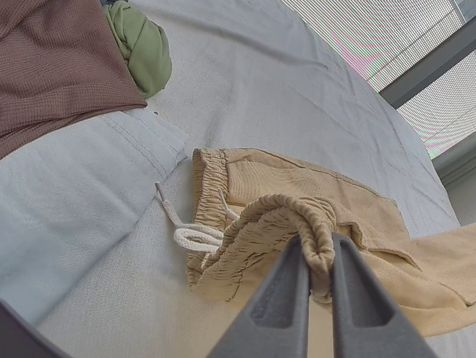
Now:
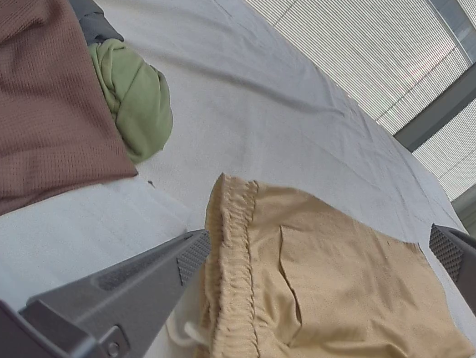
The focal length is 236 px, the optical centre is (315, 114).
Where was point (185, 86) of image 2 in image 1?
[180, 38]
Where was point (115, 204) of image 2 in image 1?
[132, 125]
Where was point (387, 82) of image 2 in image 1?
[380, 39]
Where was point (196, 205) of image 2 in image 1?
[192, 132]
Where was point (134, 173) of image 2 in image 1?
[144, 105]
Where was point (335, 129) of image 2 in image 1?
[317, 80]
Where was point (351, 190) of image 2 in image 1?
[327, 132]
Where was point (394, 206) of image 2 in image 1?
[368, 151]
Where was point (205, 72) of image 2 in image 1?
[197, 26]
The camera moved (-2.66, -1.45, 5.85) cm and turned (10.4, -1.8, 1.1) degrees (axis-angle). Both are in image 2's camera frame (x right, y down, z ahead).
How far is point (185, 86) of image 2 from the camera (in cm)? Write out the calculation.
In image 1: (180, 38)
Lens distortion: too large to triangulate
Depth by eye ≈ 29.9 cm
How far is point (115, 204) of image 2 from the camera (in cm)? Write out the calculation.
In image 1: (132, 125)
Lens distortion: too large to triangulate
Depth by eye ≈ 12.2 cm
